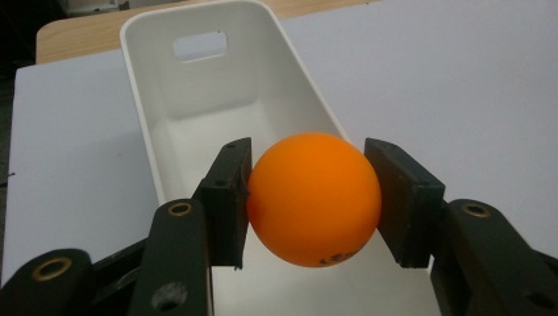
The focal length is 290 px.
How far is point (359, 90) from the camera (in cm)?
30.3
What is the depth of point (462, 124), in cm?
28.6
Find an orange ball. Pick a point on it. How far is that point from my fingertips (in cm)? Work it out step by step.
Where the fingertips would meet: at (304, 163), depth ≈ 11.2 cm
Orange ball: at (315, 202), depth ≈ 7.9 cm
Ahead = object depth - fingertip depth = 7.9 - 11.2 = -3.3 cm
Right of the fingertips ≈ 0.0 cm
Down from the fingertips ≈ 1.0 cm
Distance = √(ahead² + right² + down²) = √((-3.3)² + 0.0² + 1.0²) = 3.4 cm
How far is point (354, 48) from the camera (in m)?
0.34
